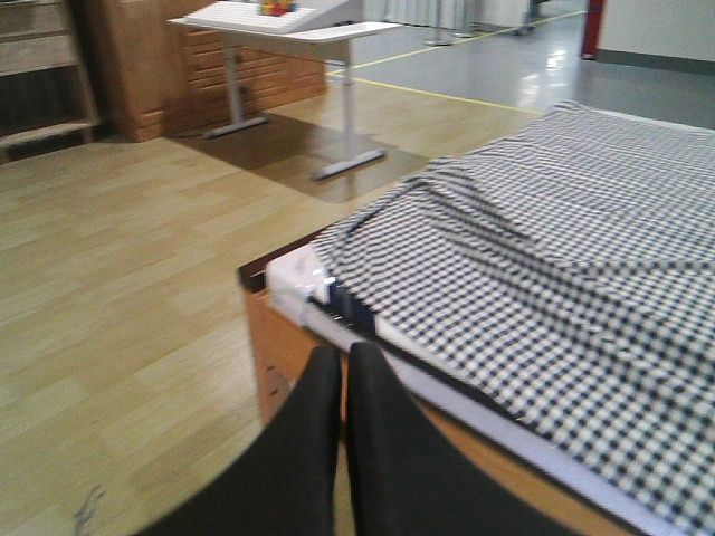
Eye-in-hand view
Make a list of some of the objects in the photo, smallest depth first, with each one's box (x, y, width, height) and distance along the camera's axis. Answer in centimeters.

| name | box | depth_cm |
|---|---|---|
| black and white striped cloth | [314, 103, 401, 433] | 94.4 |
| wooden shelf | [0, 122, 95, 27] | 316.6 |
| wooden cabinet | [79, 0, 247, 141] | 320.0 |
| wooden cabinet | [0, 0, 97, 159] | 334.6 |

